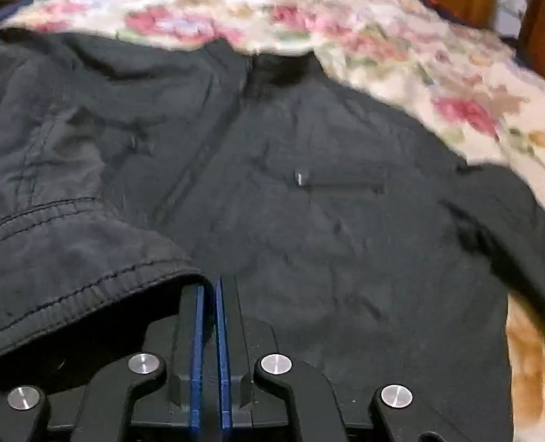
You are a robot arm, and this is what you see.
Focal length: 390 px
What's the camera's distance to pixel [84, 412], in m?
0.059 m

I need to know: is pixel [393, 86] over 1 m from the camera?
no

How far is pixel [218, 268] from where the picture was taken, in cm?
26.6 cm

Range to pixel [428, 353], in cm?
24.0 cm

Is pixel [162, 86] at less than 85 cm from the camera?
yes

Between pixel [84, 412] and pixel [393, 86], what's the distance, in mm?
662 mm

